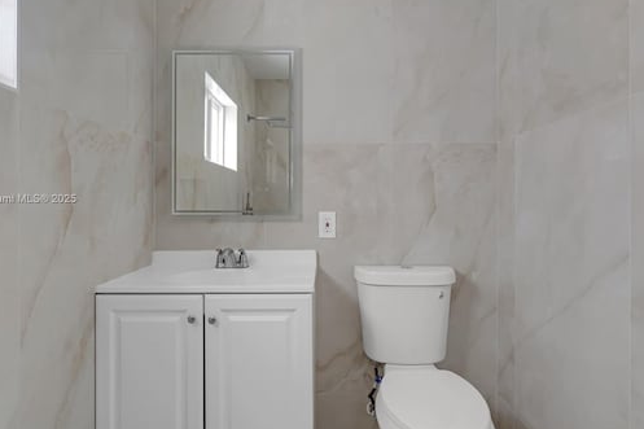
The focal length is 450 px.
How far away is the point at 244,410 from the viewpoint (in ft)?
4.79

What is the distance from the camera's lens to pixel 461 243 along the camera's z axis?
194 cm

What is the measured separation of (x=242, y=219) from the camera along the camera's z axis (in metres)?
1.96

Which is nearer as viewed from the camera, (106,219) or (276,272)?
(106,219)

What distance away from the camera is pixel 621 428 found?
44.5 inches

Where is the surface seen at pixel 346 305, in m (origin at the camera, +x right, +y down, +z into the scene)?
(0.11, 0.39, 1.96)

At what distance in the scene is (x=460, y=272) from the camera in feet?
6.38

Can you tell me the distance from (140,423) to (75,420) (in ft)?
0.64

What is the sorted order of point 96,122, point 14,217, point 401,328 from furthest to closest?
point 401,328 > point 96,122 > point 14,217

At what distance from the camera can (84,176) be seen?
1372mm

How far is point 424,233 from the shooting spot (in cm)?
194

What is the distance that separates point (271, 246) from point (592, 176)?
1234 mm

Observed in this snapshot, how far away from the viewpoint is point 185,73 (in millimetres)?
1928

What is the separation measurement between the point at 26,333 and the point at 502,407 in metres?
1.75

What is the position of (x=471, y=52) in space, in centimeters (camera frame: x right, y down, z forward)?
(65, -70, 191)

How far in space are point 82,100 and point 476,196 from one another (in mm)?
1534

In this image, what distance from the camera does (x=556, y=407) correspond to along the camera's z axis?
1.45 metres

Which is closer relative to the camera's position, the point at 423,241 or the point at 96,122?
the point at 96,122

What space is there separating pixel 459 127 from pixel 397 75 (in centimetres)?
35

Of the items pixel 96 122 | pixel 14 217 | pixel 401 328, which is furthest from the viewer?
pixel 401 328

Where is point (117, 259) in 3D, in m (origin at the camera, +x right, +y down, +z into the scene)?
(-0.73, 0.16, 1.60)

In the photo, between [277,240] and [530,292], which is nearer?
[530,292]

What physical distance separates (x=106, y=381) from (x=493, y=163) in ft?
5.52
